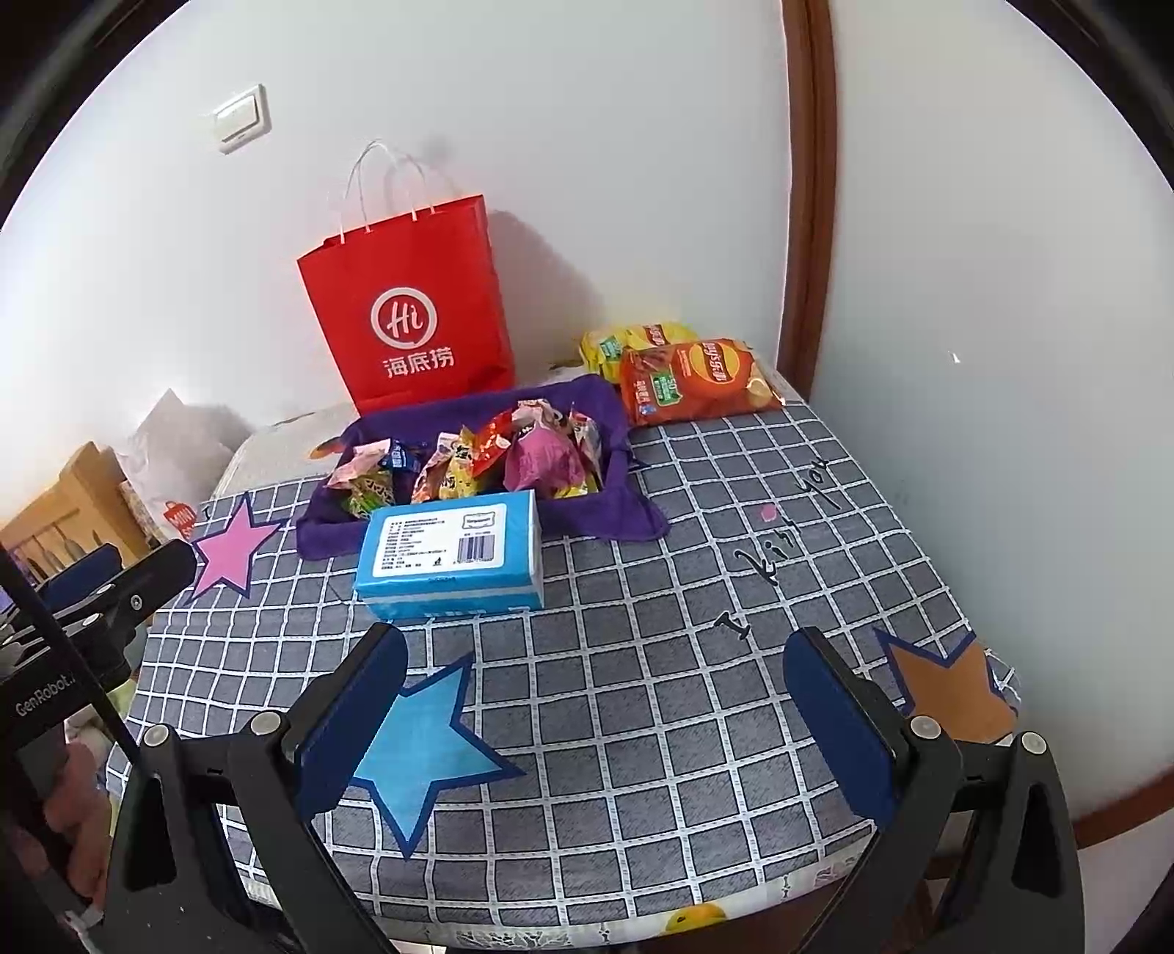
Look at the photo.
<question>I'm about to grab the blue box at (456,558). How wide is it? Reply in plain English.</question>
<answer>I'd estimate 0.096 meters.</answer>
<question>What's the distance from my viewpoint to the orange star at (954,682)? Reply in plain English.</question>
<answer>Roughly 0.261 meters from the viewpoint.</answer>
<question>Need depth of the orange chip bag at (694,380) from the camera. Reply in plain English.</question>
<answer>The camera is 0.513 meters from the orange chip bag at (694,380).</answer>
<question>which is deeper the red paper bag at (412,308) or the blue box at (456,558)
Reply in plain English.</question>
<answer>The red paper bag is further away.</answer>
<question>Pick the nearer of the purple cloth tray at (624,514) and the checked tablecloth at (661,697). Reply in plain English.</question>
<answer>Closer: the checked tablecloth</answer>
